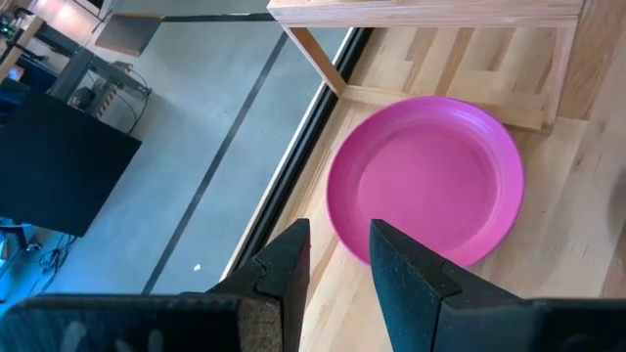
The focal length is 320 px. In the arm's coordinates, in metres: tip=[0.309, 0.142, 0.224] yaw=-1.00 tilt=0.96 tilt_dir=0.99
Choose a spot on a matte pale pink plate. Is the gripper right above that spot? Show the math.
Matte pale pink plate: at (426, 172)
Spot straight below the gripper: (456, 304)
Gap right in the image ≈ -0.002 m
Gap up in the image ≈ 0.132 m
Image right, in the arm's axes = (cos(yaw), sin(yaw)) = (cos(-1.00), sin(-1.00)) = (0.540, -0.841)
Image up, in the arm's axes = (-sin(yaw), cos(yaw)) = (0.841, 0.540)
Move = gap right × image right + gap up × image up = -0.002 × (0.540, -0.841) + 0.132 × (0.841, 0.540) = (0.110, 0.073) m
Goal = tip + move = (0.309, 0.142) + (0.110, 0.073) = (0.419, 0.215) m
Distance to move = √(0.110² + 0.073²) = 0.132 m
Lined up (within 0.02 m)? 0.132 ≥ 0.02, so no
